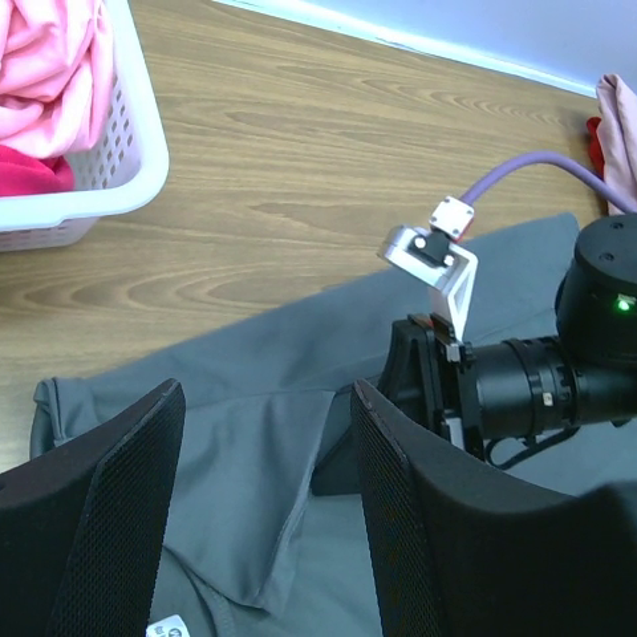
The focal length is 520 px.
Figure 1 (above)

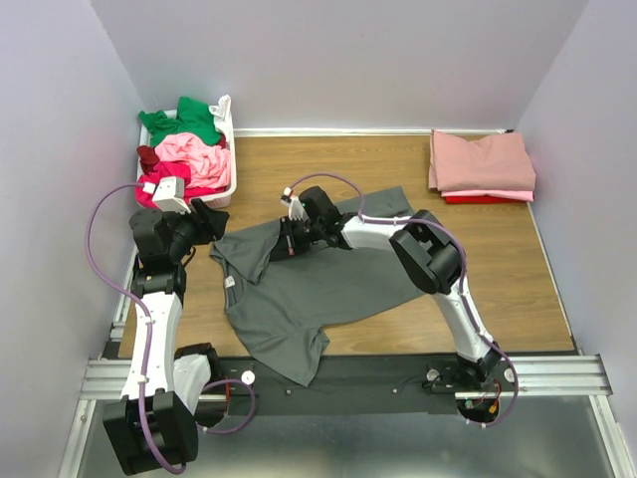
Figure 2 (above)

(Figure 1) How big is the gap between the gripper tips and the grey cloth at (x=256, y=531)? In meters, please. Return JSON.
{"estimate_m": 0.205}

